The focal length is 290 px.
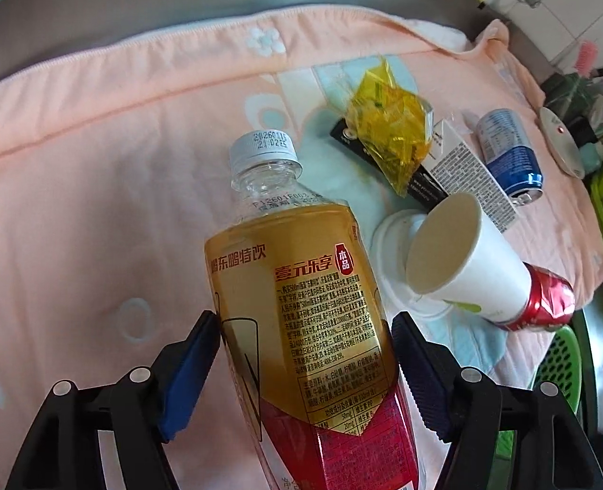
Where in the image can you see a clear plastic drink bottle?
(304, 313)

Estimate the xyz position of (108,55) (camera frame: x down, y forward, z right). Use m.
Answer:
(-0.157, 0.167, -0.162)

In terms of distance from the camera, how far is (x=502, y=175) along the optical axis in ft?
0.88

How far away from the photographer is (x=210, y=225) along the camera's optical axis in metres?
0.18

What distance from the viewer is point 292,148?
123 mm

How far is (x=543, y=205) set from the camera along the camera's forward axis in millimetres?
334

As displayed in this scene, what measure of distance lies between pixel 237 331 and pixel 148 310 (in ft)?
0.30

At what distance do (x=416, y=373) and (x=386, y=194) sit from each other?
0.17 meters

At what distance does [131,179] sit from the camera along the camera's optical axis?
0.17 m

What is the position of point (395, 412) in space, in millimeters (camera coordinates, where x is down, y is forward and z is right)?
(59, 88, 33)

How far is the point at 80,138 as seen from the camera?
0.16 metres

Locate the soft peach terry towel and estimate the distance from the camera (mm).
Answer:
(65, 218), 149 mm

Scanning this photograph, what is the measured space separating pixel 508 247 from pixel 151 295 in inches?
9.07

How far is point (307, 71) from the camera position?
0.828ft

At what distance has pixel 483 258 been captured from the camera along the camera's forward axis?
0.476 feet

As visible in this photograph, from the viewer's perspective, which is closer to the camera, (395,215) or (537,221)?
(395,215)

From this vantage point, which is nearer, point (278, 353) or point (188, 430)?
point (278, 353)

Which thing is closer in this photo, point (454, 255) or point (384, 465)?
point (384, 465)

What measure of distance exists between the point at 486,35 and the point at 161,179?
642 millimetres
